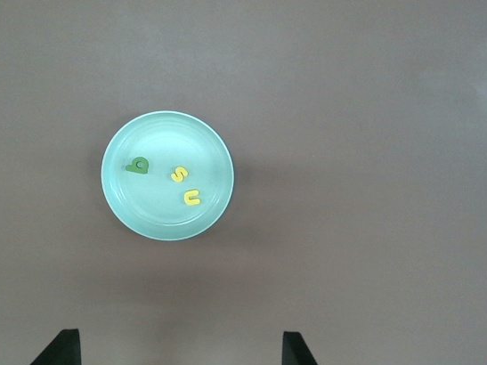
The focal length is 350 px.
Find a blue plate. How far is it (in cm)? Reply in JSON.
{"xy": [166, 171], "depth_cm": 53.8}
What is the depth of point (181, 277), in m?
0.598
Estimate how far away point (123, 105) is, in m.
0.509
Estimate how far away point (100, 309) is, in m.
0.608
